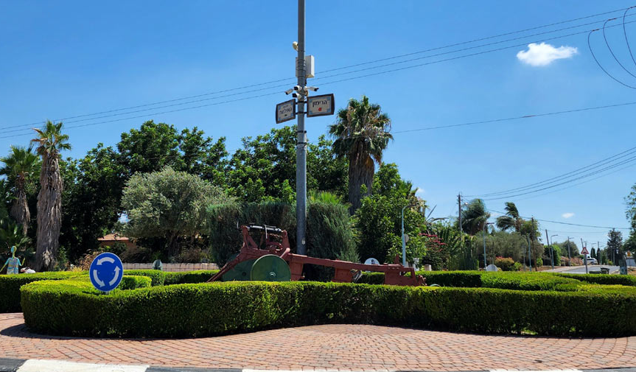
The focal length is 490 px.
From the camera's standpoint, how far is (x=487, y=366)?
700 centimetres

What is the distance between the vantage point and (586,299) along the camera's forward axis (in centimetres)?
965

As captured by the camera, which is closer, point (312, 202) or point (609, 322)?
point (609, 322)

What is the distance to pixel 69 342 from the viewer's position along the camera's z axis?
826 cm

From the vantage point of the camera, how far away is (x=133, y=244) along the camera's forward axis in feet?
147

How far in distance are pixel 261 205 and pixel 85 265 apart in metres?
17.7

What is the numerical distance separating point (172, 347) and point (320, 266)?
39.1ft

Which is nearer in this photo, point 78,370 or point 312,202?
point 78,370

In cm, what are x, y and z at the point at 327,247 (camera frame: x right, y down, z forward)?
(39, 250, 2025)

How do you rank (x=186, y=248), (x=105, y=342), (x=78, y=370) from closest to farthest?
(x=78, y=370), (x=105, y=342), (x=186, y=248)

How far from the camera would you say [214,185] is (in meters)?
36.8

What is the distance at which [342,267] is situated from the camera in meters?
13.7

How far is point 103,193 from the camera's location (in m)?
38.5

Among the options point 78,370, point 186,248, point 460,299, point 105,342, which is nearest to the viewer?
point 78,370

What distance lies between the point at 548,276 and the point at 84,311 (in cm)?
1347

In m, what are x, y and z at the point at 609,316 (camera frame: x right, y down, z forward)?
(5.57, 2.49, 9.63)

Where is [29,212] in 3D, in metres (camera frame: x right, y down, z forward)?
(-21.05, 1.93, 35.46)

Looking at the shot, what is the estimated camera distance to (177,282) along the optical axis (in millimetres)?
17147

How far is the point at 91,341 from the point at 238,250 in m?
13.2

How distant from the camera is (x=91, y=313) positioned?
28.5ft

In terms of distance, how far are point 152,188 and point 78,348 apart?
83.1 ft

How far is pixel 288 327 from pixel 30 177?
32.5 m

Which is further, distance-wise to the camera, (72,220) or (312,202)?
(72,220)
